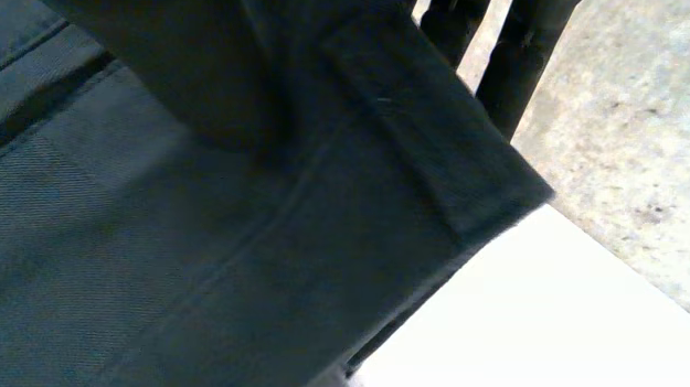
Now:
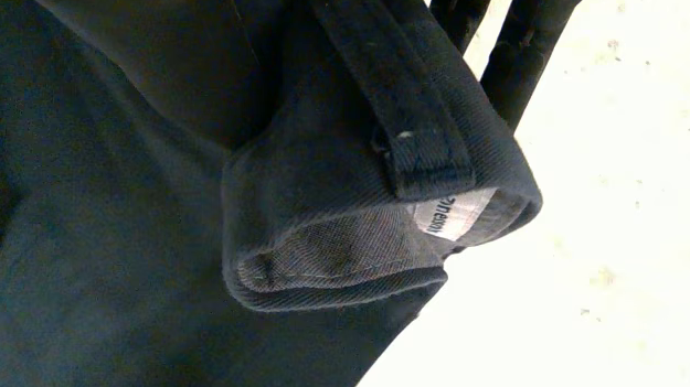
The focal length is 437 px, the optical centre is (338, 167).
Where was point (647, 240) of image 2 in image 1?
out of view
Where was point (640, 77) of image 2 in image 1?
out of view
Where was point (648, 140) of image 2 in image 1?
out of view
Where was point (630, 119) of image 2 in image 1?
out of view
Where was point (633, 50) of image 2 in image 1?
out of view
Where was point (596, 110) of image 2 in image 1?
out of view
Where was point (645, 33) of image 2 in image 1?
out of view
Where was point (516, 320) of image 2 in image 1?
out of view
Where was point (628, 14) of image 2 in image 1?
out of view
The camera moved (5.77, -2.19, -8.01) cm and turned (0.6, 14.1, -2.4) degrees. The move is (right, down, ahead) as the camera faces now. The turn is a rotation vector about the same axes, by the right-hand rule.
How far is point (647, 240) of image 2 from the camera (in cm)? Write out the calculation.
Same point in image 1: out of view, so can't triangulate
Depth by eye ≈ 55.2 cm
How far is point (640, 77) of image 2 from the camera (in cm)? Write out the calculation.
Same point in image 1: out of view, so can't triangulate
Depth by eye ≈ 54.8 cm
